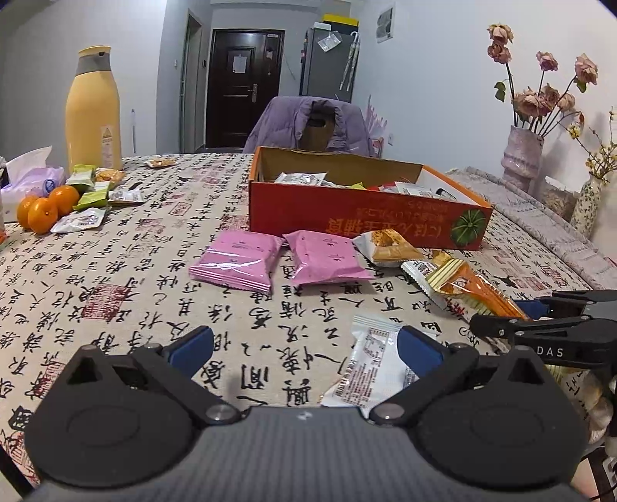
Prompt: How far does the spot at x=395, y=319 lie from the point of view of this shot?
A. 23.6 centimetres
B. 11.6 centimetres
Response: A

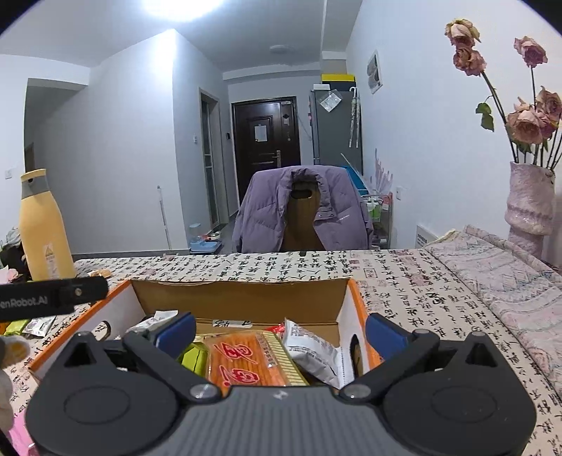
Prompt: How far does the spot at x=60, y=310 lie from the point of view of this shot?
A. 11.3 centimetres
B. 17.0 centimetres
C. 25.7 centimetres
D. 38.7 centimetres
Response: A

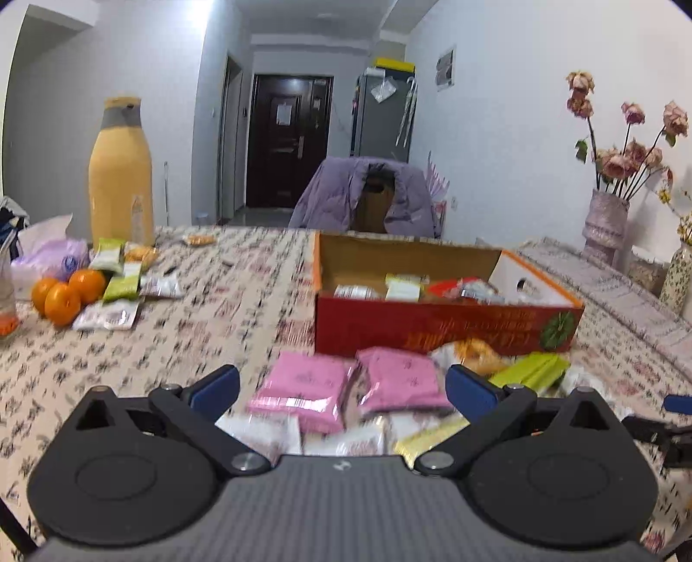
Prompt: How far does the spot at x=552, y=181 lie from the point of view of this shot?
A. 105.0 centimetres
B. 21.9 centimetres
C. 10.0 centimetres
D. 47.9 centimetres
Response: A

